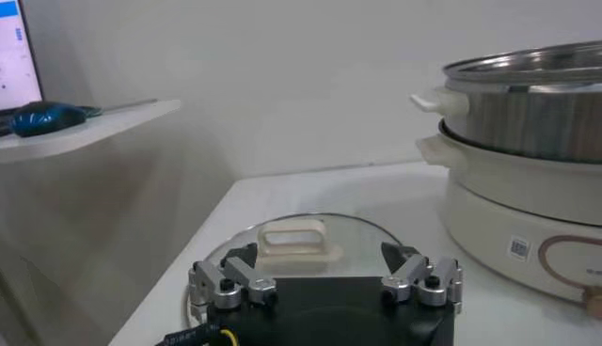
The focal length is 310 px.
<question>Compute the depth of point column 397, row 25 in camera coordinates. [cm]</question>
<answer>Roughly 61.0cm.</answer>
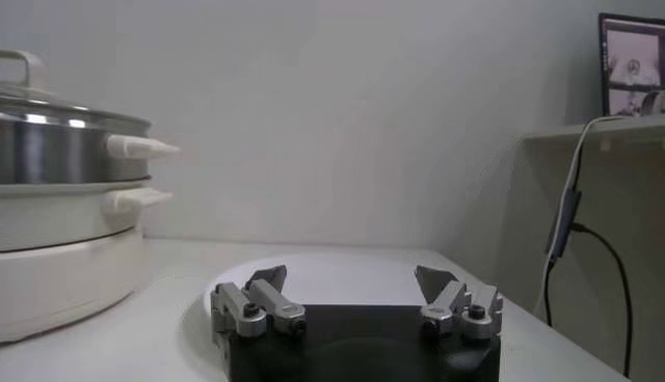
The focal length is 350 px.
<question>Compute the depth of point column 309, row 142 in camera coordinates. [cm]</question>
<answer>Roughly 73.3cm.</answer>
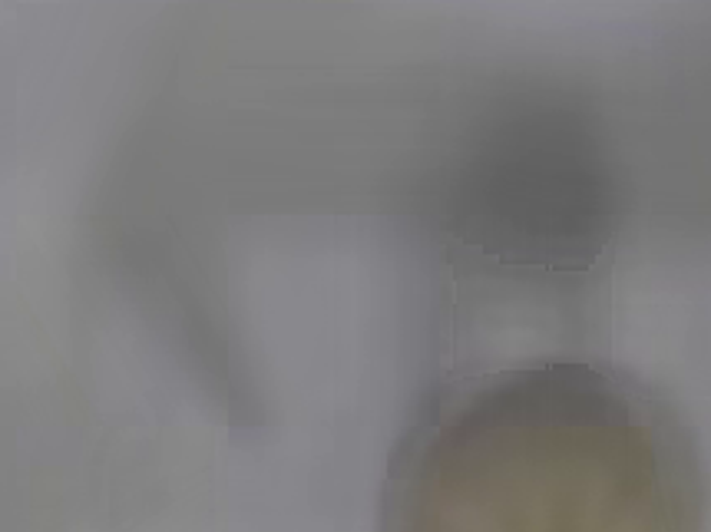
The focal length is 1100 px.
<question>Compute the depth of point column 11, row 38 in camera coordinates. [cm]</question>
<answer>Roughly 28.7cm.</answer>
